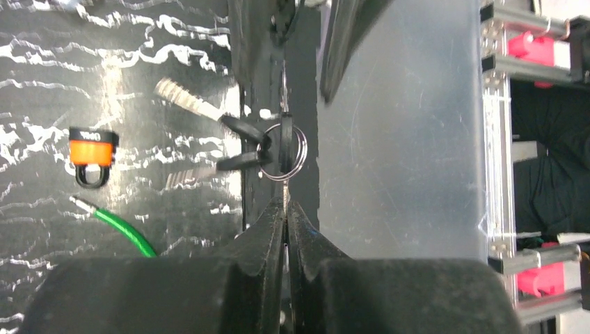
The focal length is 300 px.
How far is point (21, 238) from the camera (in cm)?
34.1
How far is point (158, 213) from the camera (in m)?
0.39
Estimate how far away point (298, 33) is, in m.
0.47
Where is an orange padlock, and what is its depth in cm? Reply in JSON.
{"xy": [92, 142], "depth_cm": 34.9}
